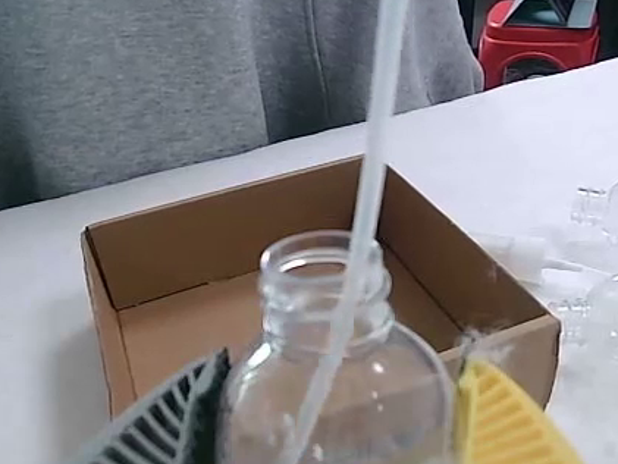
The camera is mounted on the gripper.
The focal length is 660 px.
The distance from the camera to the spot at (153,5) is 40.4cm.
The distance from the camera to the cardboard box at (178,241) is 32.7cm.
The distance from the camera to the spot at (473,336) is 29.1cm.
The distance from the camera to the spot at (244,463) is 11.3cm.
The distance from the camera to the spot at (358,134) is 48.8cm.
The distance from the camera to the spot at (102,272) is 32.3cm.
